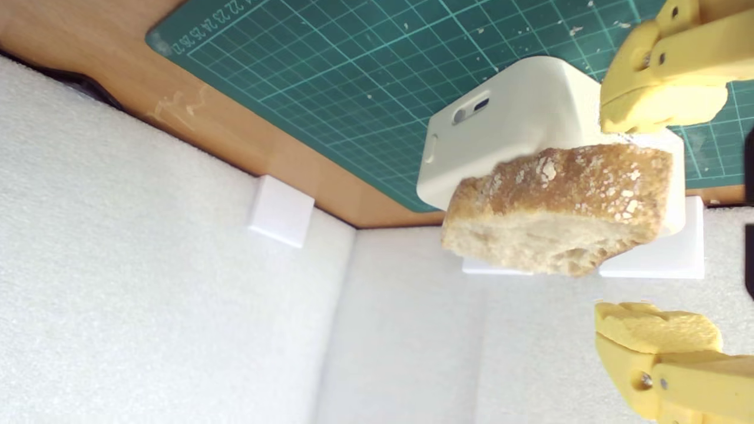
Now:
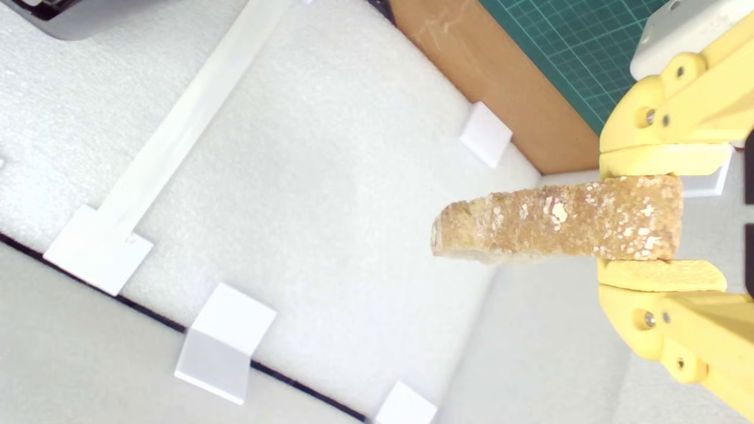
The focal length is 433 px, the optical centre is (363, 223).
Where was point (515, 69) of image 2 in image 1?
[294, 151]
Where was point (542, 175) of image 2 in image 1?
[357, 230]
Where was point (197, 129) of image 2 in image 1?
out of view
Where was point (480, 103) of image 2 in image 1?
[267, 177]
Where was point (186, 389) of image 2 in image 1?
out of view
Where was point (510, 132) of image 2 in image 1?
[311, 199]
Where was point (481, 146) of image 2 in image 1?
[280, 228]
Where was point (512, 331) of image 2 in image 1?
out of view
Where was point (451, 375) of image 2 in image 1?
out of view
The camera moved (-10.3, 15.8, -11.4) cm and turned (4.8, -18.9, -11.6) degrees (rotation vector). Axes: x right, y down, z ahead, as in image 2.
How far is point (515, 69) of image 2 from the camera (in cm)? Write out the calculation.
Match in image 1: (294, 151)
Lens distortion: small
With the camera's turn undone = (294, 151) rotated by (-4.8, 18.9, 11.6) degrees = (449, 190)
Disparity in y = 190 - 69 = 121 px
Pixels from centre = 190 - 223 = -33 px
Depth = (focal length × move down - pixels from centre × move ahead) / disparity = (433 × 15.8 - (-33) × (-11.4)) / 121 = (6841.4 - 376.2) / 121 = 6465.2 / 121 = 53.4 cm
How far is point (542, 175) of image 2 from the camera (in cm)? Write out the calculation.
Match in image 1: (357, 230)
Lens distortion: small
With the camera's turn undone = (357, 230) rotated by (-4.8, 18.9, 11.6) degrees = (499, 281)
Disparity in y = 281 - 175 = 106 px
Pixels from centre = 281 - 223 = 58 px
Depth = (focal length × move down - pixels from centre × move ahead) / disparity = (433 × 15.8 - 58 × (-11.4)) / 106 = (6841.4 - (-661.2)) / 106 = 7502.6 / 106 = 70.8 cm
